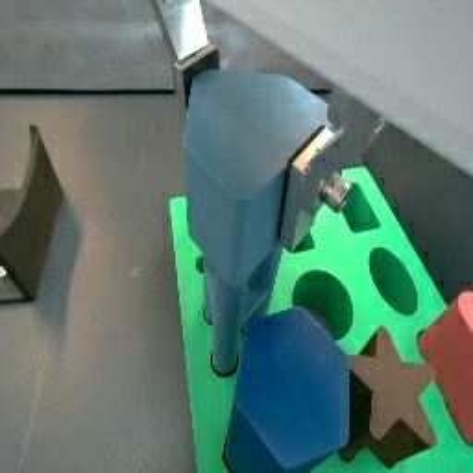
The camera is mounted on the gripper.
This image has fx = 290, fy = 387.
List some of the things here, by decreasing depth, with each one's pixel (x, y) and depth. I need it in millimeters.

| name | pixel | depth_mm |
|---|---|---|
| black curved part | [26, 224] | 281 |
| green board with holes | [357, 266] | 269 |
| brown star block | [446, 344] | 207 |
| brown star block | [388, 418] | 159 |
| blue hexagonal block | [291, 405] | 111 |

